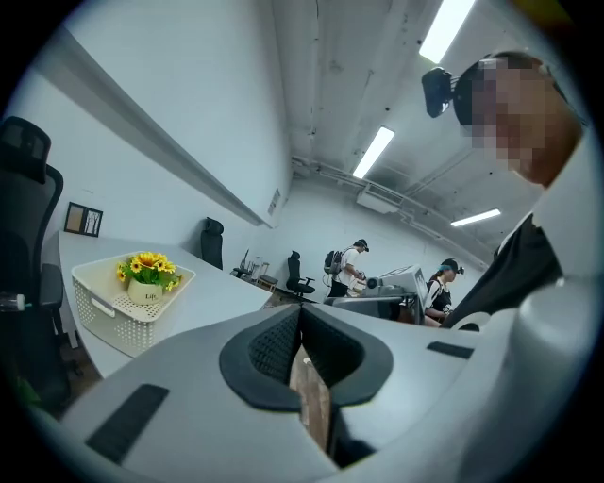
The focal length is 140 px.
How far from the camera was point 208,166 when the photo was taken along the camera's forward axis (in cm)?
97.1

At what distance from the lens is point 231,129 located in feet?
3.362

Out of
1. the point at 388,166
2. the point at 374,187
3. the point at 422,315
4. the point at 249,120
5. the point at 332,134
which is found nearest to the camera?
the point at 422,315

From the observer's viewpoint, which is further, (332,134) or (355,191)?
(355,191)

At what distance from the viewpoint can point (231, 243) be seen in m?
2.089

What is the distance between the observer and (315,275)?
3.340m

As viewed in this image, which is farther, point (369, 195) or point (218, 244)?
point (369, 195)

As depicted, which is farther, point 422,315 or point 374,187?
point 374,187

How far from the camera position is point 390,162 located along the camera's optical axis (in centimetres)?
226.8

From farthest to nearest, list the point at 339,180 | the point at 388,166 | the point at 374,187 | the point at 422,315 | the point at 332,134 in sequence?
the point at 339,180, the point at 374,187, the point at 388,166, the point at 332,134, the point at 422,315

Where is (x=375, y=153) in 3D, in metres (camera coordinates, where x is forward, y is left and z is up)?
(1.690, -1.052, 1.191)

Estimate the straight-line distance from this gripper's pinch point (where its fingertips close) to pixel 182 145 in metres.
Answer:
1.157

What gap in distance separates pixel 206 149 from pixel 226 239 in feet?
4.186

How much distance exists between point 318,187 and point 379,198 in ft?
5.015

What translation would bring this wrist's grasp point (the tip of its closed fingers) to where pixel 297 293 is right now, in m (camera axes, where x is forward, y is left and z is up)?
(2.902, 0.057, -1.177)

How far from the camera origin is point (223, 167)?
114.6 cm

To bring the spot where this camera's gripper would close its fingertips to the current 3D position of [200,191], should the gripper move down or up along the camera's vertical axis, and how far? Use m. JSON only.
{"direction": "up", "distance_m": 0.497}

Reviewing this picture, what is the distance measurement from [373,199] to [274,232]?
2439 mm

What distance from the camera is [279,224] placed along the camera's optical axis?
3.482 m

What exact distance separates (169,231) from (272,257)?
2.529 m

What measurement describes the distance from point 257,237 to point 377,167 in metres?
2.926

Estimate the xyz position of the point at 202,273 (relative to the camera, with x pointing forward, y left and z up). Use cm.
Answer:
(84.1, 65.9, -23.8)

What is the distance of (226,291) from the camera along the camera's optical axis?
2.499 ft

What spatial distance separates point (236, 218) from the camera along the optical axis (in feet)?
6.537

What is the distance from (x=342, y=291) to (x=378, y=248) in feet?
5.937

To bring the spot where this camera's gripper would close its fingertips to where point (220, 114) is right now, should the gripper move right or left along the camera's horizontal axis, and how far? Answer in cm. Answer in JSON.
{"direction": "left", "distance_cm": 63.5}

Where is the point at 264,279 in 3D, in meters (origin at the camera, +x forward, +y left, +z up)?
(2.595, 0.667, -0.789)
